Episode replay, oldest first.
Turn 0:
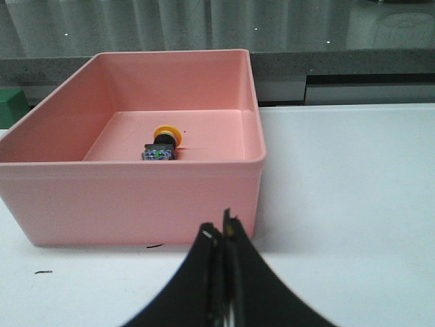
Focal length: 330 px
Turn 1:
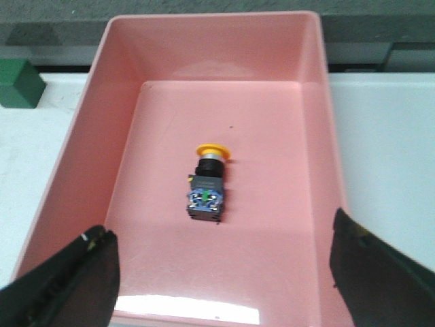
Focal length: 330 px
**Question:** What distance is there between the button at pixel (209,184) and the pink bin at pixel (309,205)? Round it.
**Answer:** About 0.11 meters, straight-line.

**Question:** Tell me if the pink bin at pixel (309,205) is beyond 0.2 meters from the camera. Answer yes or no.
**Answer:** Yes.

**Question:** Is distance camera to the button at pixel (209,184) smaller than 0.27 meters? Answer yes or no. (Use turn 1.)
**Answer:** No.

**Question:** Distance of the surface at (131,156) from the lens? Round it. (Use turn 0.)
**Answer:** Estimated at 0.46 meters.

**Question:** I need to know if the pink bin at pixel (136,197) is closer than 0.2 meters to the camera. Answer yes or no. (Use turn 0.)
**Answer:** No.

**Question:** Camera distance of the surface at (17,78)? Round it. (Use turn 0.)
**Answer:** The depth is 0.57 meters.

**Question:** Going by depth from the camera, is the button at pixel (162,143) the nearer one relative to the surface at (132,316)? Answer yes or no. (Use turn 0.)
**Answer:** No.

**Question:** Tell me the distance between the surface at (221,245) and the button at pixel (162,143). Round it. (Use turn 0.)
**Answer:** The distance is about 0.35 meters.

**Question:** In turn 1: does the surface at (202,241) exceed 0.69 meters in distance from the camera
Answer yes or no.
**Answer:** No.

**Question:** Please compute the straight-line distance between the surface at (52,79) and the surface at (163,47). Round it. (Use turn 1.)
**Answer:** 0.19 meters or so.

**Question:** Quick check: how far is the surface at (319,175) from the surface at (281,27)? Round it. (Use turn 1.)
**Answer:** They're about 0.17 meters apart.

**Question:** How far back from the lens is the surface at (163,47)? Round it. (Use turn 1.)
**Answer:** The depth is 0.41 meters.

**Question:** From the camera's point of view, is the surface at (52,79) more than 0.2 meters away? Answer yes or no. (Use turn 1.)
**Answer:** Yes.

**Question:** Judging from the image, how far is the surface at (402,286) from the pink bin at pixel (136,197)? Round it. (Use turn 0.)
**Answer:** Approximately 0.23 meters.

